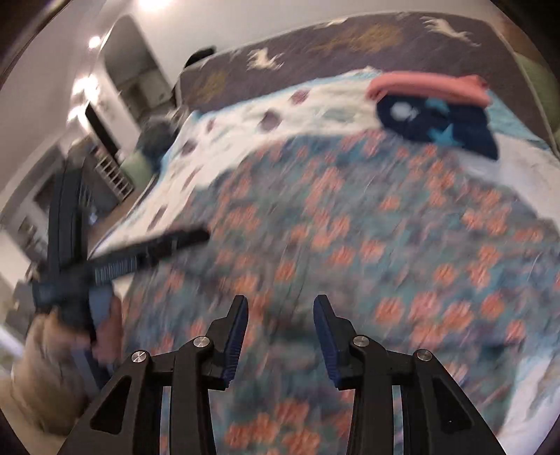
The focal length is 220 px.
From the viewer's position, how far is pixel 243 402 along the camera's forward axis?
11.5 cm

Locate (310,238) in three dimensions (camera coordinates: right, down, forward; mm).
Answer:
(27, -7, 194)

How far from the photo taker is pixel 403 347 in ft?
0.344

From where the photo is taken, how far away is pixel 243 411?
111 mm

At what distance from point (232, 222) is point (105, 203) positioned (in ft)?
14.852

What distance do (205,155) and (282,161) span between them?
66.0cm

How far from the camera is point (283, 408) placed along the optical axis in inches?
4.15

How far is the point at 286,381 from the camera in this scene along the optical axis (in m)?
0.117

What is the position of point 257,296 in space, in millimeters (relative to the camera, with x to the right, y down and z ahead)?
(-20, 41, 171)

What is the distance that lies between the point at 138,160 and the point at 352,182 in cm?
129.7

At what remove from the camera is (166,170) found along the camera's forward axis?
99.9 centimetres

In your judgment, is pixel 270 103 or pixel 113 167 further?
pixel 113 167

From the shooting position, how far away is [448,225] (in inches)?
5.67

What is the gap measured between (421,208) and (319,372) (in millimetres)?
164

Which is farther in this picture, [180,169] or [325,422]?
[180,169]

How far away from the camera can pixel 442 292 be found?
0.374 feet

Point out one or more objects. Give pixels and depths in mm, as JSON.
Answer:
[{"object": "cloth", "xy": [350, 228], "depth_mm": 185}]

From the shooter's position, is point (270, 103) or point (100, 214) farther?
point (100, 214)
